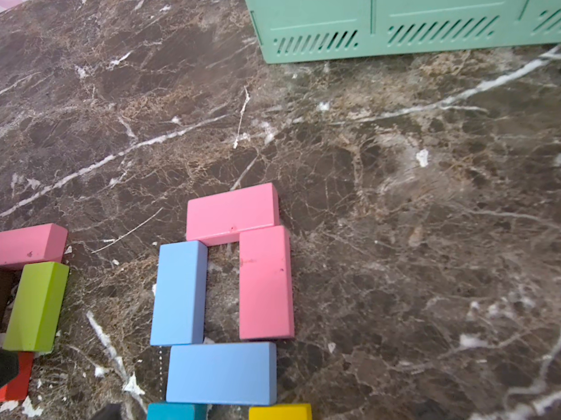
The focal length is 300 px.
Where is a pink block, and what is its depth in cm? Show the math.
Location: (224, 215)
Edge pixels: (186, 226), (277, 206)
Size in pixels = sqrt((277 - 186)^2 + (226 - 206)^2) = 93 px
Real size ≈ 6.3 cm
Depth = focal length * real size / size in pixels = 300 * 6.3 / 93 = 20.3 cm
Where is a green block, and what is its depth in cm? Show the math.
Location: (34, 318)
Edge pixels: (14, 302), (59, 312)
Size in pixels = sqrt((59 - 14)^2 + (312 - 302)^2) = 46 px
Real size ≈ 3.5 cm
Depth = focal length * real size / size in pixels = 300 * 3.5 / 46 = 22.8 cm
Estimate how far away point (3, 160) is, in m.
0.315
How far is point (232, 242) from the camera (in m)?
0.205
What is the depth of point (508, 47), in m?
0.191
